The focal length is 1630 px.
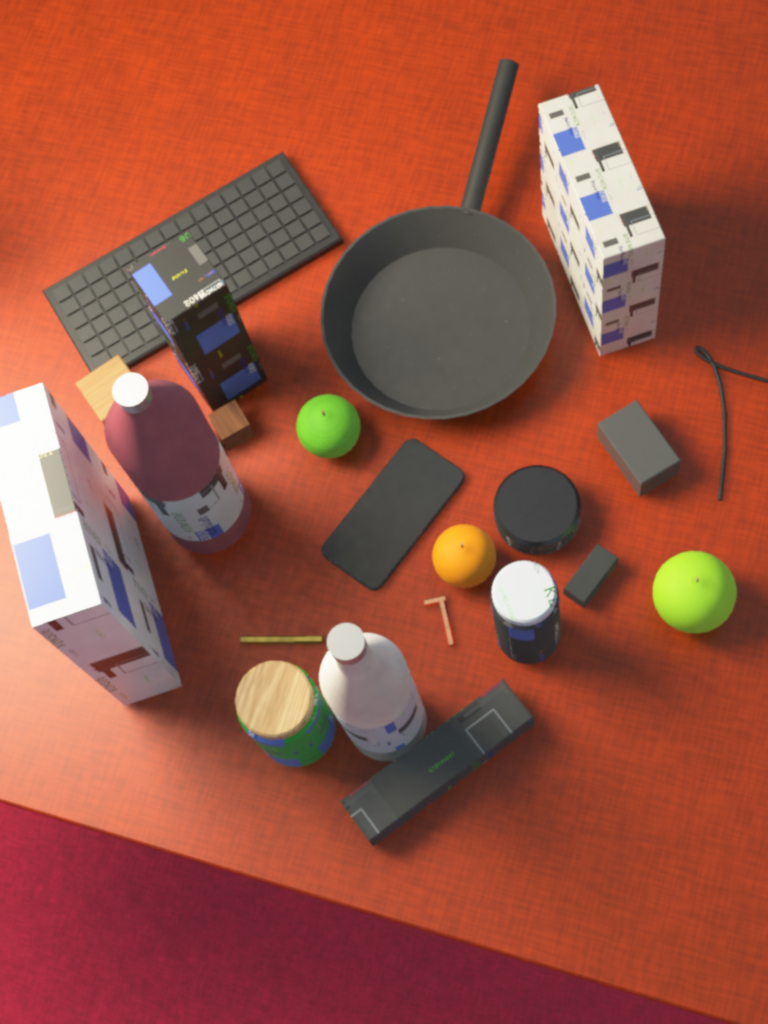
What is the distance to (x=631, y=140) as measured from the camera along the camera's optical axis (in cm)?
174.4

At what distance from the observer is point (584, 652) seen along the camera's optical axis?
156.5 cm

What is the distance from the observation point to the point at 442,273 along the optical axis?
67.40 inches

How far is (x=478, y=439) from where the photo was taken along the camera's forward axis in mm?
1650

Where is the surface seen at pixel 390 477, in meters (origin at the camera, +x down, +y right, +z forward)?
(-0.035, 0.007, 1.638)

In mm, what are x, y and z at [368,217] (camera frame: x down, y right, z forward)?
(-316, -17, 1748)

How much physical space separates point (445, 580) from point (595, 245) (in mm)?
348

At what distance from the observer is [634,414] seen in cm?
159.9

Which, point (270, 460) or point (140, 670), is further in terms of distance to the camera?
point (270, 460)

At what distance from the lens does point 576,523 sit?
5.173 ft

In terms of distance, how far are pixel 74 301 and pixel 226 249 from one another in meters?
0.17

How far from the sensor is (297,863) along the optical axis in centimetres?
152.9

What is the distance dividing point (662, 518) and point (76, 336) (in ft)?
2.10

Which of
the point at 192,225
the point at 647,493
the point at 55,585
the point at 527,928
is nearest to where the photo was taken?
the point at 55,585

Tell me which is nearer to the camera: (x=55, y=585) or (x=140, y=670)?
(x=55, y=585)

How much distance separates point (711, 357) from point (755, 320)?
63mm

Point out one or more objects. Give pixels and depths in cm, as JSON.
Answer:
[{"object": "box", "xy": [199, 321], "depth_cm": 152.0}, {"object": "block", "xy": [590, 576], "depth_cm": 156.6}]

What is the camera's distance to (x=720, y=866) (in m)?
1.49
